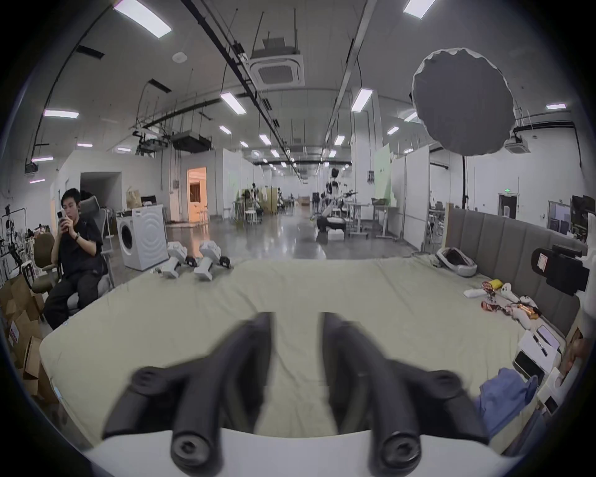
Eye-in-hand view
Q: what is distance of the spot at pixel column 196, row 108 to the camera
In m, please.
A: 3.704 meters
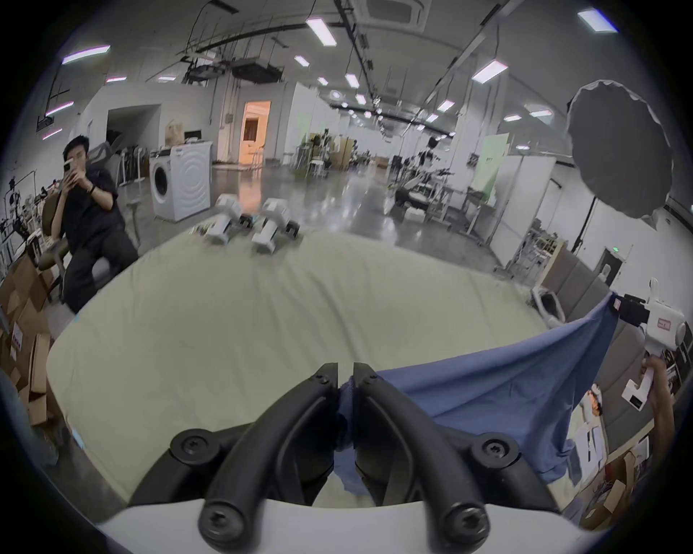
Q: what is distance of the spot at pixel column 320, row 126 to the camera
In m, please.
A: 5.729 meters
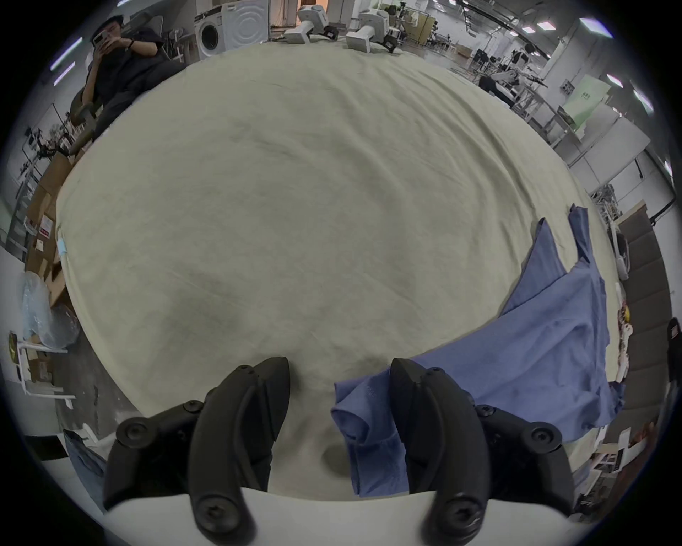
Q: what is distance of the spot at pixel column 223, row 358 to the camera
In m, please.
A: 0.099 meters
